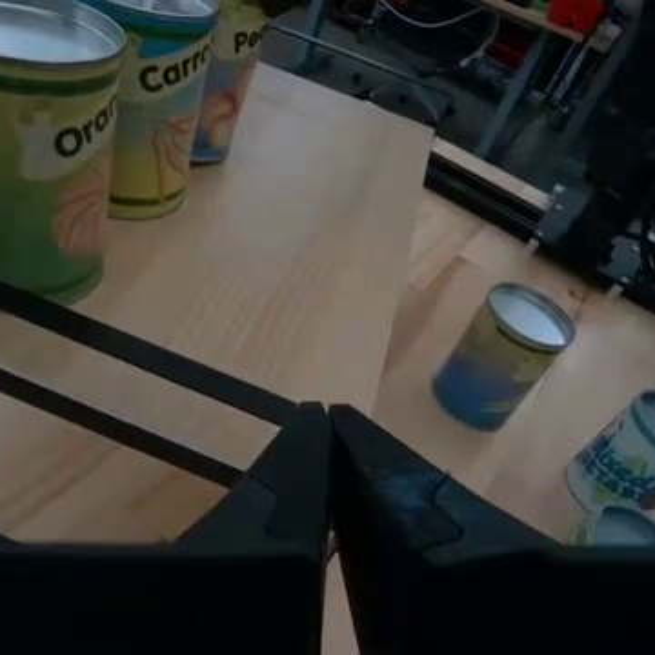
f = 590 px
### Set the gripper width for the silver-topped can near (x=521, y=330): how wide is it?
Approximately 61 mm

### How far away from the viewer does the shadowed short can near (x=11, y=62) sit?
Approximately 170 mm

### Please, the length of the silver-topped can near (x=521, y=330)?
Approximately 114 mm

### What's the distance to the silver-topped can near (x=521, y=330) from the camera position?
Approximately 408 mm

